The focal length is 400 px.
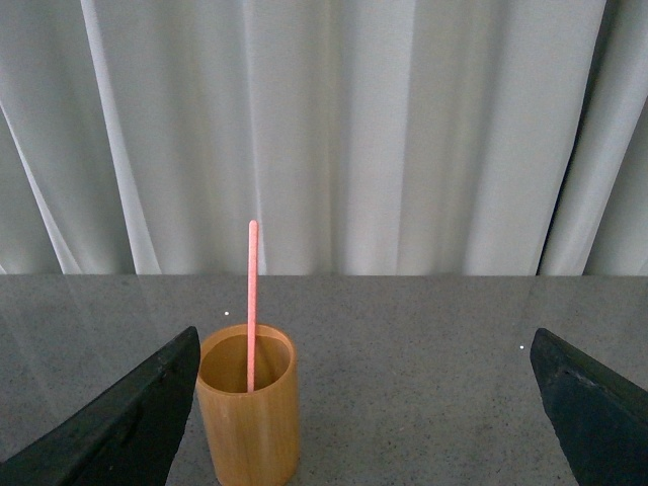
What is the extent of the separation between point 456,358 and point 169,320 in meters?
0.39

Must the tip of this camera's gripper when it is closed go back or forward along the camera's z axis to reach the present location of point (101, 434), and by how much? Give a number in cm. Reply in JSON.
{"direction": "back", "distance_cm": 3.6}

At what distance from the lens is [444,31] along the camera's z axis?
1.598 ft

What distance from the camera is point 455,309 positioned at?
22.76 inches

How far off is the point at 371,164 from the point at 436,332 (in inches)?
9.75

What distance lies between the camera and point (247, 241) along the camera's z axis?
2.214 ft

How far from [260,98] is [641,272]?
2.152 ft

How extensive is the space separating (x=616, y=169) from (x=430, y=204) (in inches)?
10.14

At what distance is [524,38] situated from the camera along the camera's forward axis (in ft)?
1.61

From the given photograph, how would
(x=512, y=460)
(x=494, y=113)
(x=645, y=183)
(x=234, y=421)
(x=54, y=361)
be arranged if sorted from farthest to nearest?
(x=645, y=183), (x=494, y=113), (x=54, y=361), (x=512, y=460), (x=234, y=421)

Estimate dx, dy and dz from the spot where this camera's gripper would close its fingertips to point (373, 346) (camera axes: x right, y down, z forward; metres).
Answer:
(0.055, 0.103, 0.413)

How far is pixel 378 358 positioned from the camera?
49.4cm

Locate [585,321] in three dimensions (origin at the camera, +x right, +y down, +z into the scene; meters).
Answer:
(0.364, 0.102, 0.554)

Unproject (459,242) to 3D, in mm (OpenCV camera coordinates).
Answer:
(221, -9, 658)

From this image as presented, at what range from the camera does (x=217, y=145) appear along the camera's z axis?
1.949 ft

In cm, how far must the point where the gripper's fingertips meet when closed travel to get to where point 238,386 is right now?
29.9

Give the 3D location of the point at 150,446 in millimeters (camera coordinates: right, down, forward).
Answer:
(-33, 38, 77)

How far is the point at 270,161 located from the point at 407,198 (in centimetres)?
20.3

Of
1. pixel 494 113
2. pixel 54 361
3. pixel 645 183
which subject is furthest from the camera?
pixel 645 183

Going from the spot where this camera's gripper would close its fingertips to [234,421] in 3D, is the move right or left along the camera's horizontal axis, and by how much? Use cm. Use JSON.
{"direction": "left", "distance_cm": 7.4}

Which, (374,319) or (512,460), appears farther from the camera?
(374,319)

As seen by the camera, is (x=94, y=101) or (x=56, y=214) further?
(x=56, y=214)

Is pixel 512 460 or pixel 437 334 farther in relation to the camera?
pixel 437 334

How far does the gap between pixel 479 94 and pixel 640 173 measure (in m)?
0.27

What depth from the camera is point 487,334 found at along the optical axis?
1.744 feet

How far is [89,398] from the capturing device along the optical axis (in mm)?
447

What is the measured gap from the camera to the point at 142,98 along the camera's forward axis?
50.9 cm
